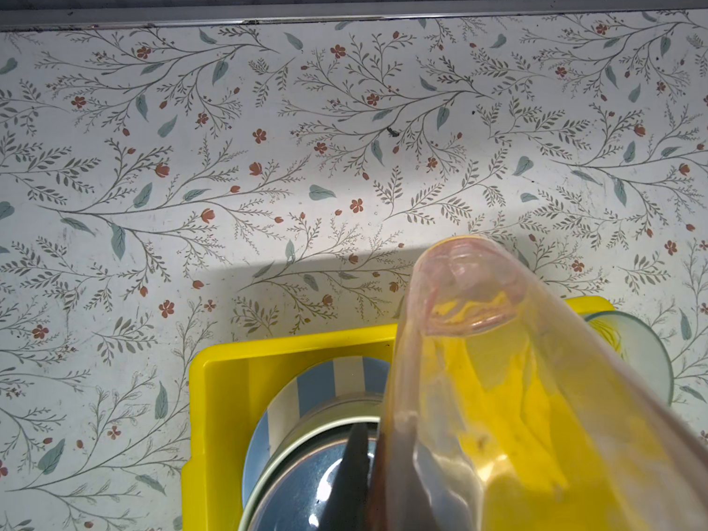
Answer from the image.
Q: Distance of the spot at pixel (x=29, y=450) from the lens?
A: approx. 34.2 centimetres
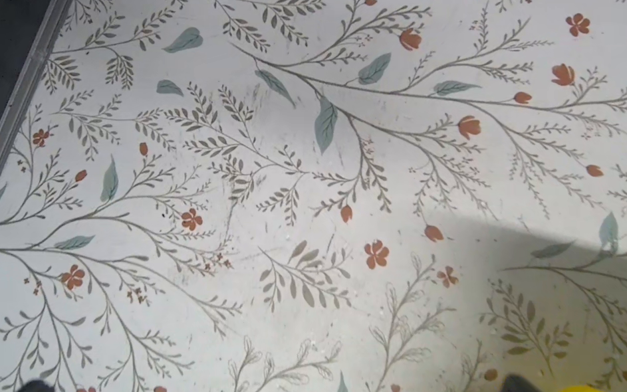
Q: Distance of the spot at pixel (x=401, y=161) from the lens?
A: approx. 31.5 centimetres
